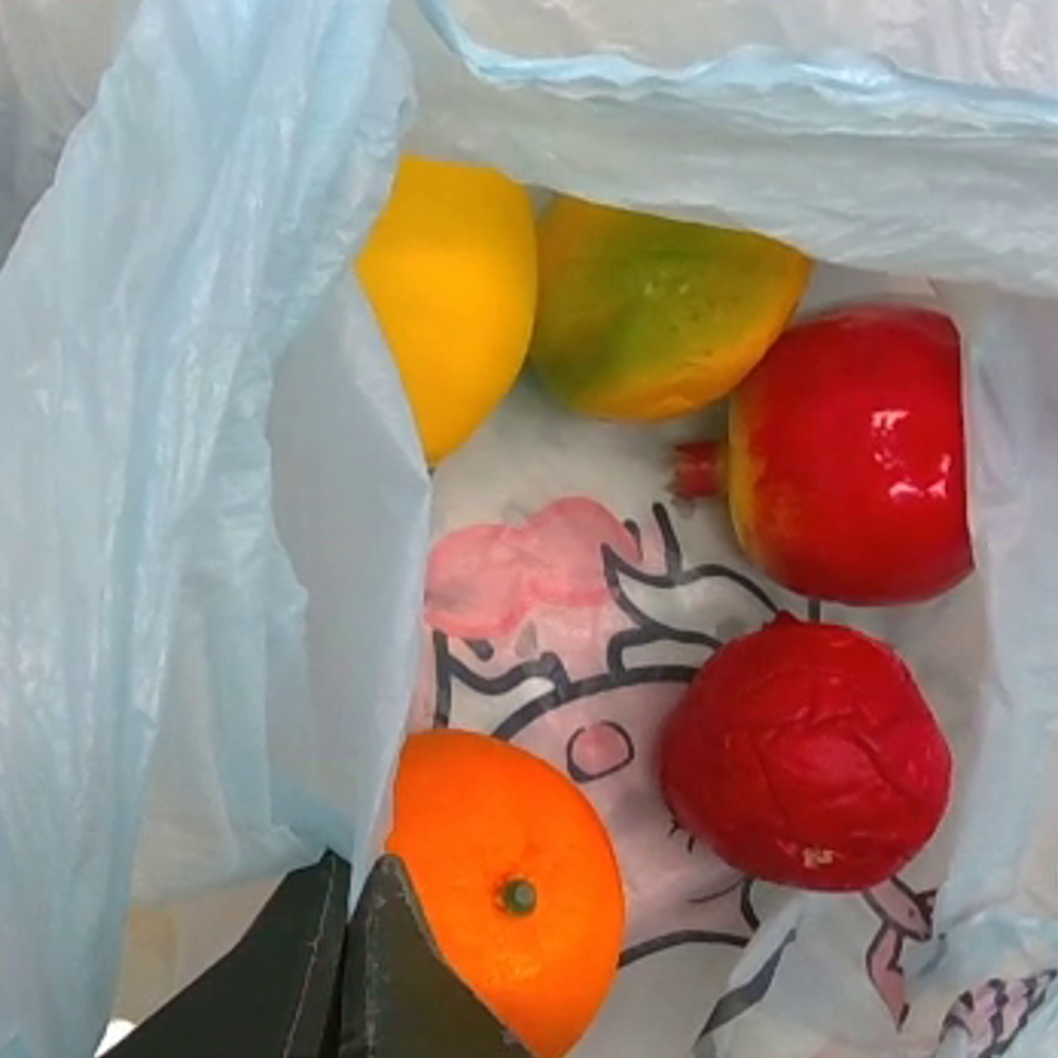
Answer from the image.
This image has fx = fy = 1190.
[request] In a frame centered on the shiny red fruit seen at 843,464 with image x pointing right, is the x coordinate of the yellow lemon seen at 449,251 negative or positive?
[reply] negative
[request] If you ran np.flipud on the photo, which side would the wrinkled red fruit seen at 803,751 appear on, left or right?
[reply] right
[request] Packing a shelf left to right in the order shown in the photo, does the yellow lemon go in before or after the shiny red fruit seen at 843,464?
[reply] before
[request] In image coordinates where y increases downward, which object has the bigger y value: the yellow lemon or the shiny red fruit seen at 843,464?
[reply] the shiny red fruit
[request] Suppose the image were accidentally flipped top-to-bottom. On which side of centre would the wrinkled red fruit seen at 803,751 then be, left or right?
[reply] right
